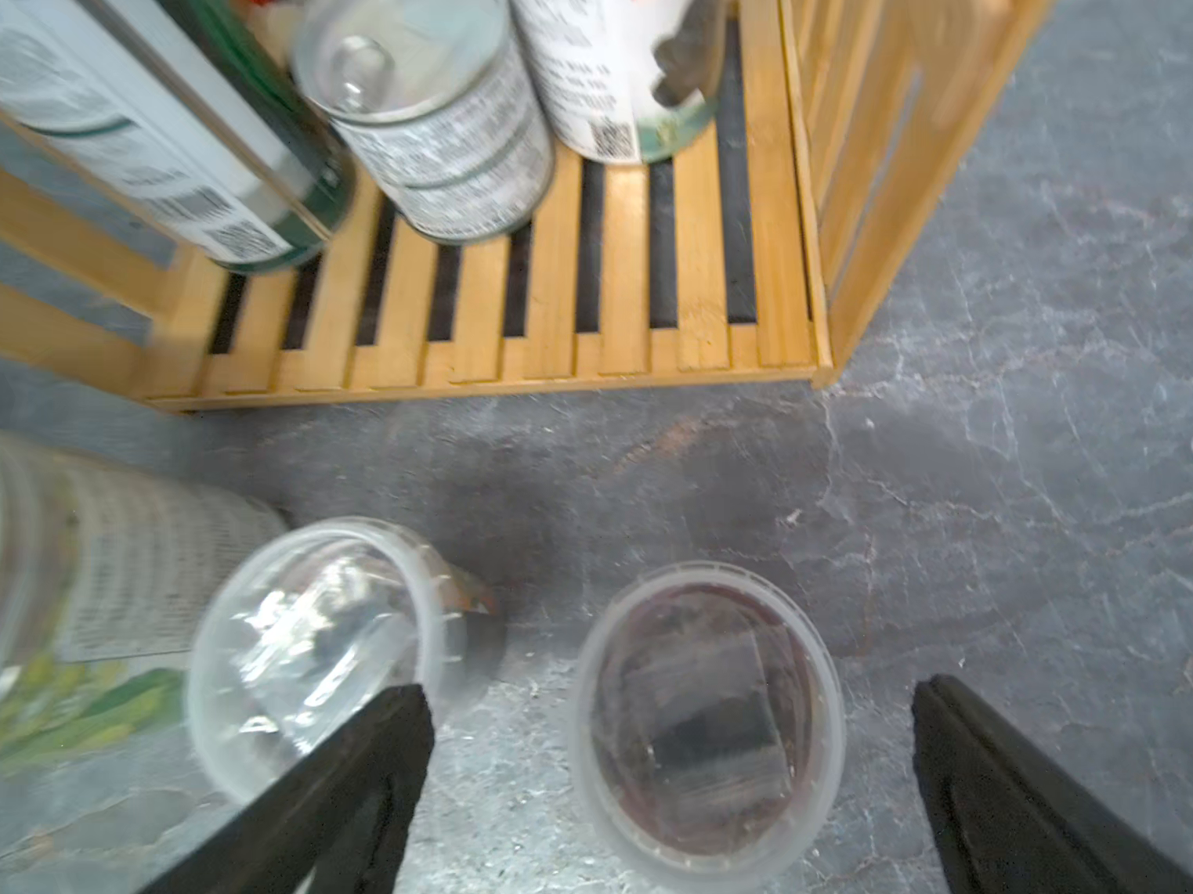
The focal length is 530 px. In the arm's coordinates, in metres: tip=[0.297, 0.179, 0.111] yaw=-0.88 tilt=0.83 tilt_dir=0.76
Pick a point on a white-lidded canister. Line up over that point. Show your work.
White-lidded canister: pixel (81, 556)
Where the gripper would land: (684, 700)
Offset right in the picture ≈ -0.154 m
Offset up in the picture ≈ 0.031 m
Picture right, in the arm's axes = (cos(yaw), sin(yaw)) = (cos(-0.88), sin(-0.88)) = (0.637, -0.771)
Picture up, in the arm's axes = (-sin(yaw), cos(yaw)) = (0.771, 0.637)
Move = offset right · picture right + offset up · picture up = -0.154 · (0.637, -0.771) + 0.031 · (0.771, 0.637) = (-0.074, 0.138) m
Target = tip + move = (0.297, 0.179) + (-0.074, 0.138) = (0.223, 0.317) m
Distance to move = √((-0.074)² + 0.138²) = 0.157 m
Lined up before the move (within 0.02 m)? 0.157 ≥ 0.02, so no
